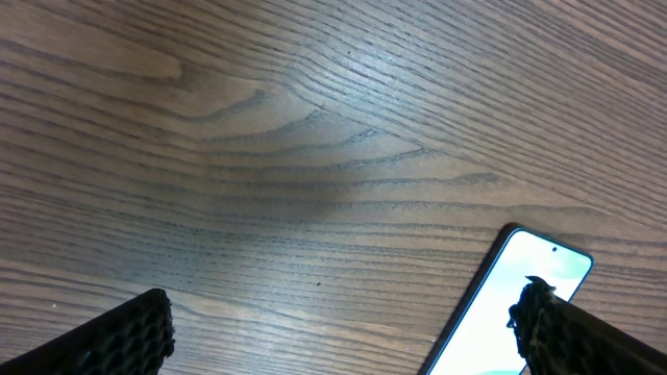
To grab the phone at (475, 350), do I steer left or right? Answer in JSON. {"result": "right"}
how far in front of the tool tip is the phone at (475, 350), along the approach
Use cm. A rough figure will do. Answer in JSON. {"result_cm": 9}
